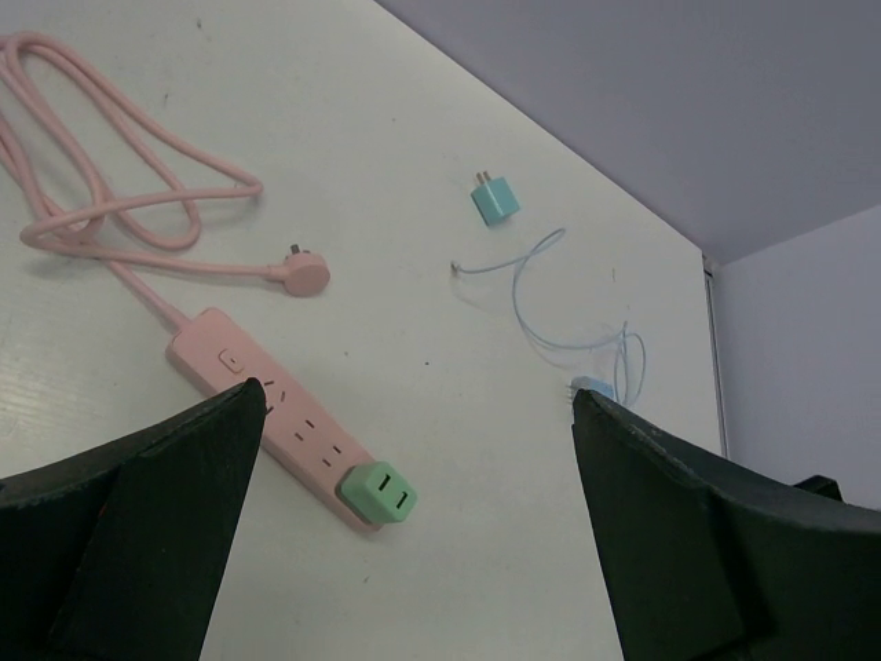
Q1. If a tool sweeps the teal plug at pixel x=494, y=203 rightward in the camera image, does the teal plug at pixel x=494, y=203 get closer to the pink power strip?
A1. no

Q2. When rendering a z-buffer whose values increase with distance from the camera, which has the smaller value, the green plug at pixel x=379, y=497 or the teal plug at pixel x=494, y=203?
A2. the green plug

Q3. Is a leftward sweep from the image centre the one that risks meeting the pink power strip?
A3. yes

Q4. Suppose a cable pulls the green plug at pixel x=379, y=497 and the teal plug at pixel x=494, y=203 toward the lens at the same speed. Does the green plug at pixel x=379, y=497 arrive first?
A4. yes

